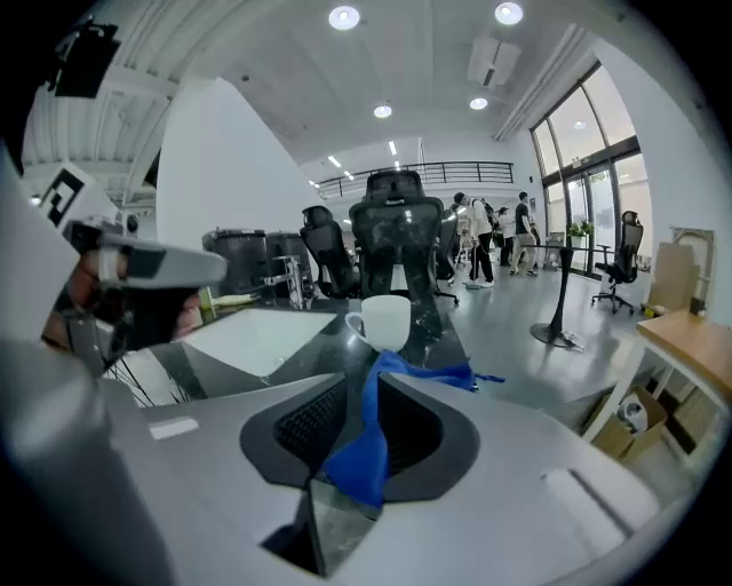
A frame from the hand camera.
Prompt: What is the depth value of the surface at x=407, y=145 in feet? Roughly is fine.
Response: About 15 feet.

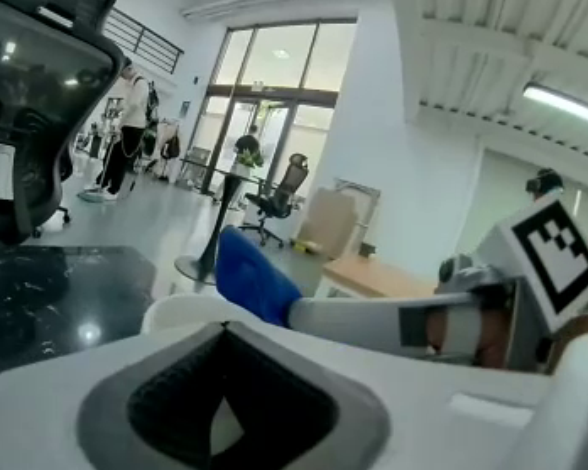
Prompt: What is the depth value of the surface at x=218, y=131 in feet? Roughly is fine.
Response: About 16 feet.

